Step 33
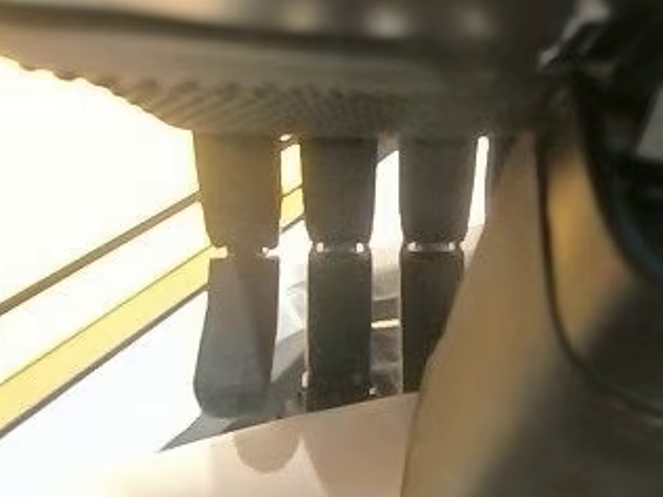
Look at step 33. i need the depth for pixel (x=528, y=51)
6.4 centimetres.
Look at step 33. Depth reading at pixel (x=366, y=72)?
7.0 centimetres.
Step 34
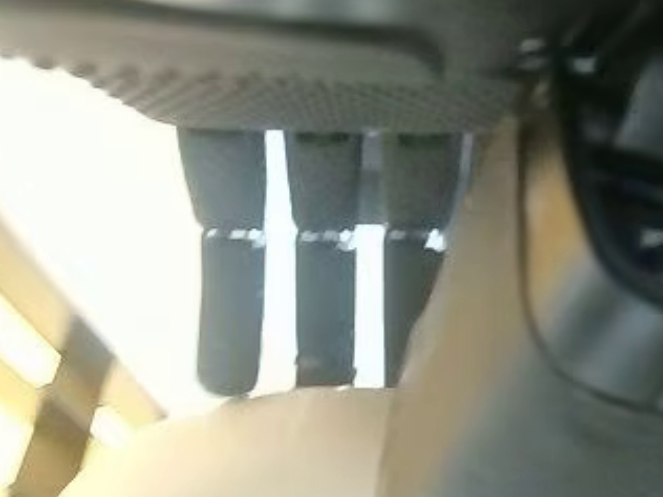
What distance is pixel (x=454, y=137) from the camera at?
10.7 centimetres.
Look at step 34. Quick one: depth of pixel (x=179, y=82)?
7.9 centimetres.
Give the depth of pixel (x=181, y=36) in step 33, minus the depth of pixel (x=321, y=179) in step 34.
-4.5 centimetres.
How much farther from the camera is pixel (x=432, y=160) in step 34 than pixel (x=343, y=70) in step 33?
4.1 centimetres.
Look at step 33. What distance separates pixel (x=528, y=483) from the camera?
6.6 centimetres.
